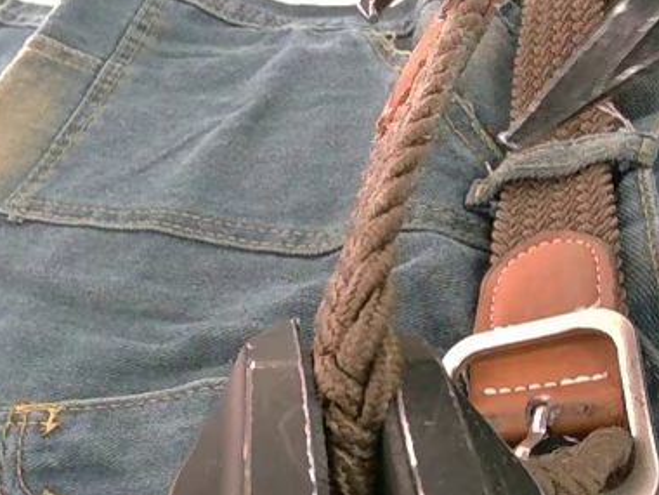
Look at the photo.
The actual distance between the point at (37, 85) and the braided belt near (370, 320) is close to thirty centimetres.
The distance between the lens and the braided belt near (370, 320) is seven centimetres.
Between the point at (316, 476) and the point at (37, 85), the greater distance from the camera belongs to the point at (37, 85).
